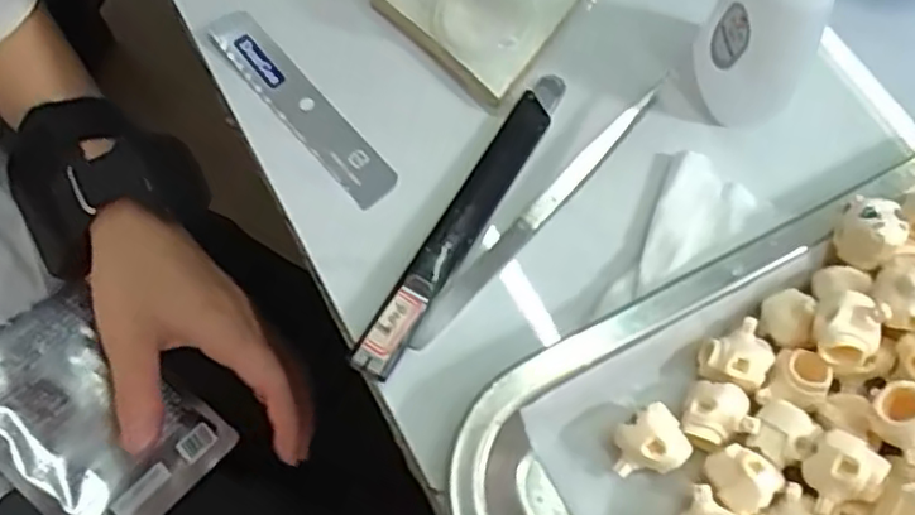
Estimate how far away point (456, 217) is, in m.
0.281
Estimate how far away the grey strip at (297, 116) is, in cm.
30.7
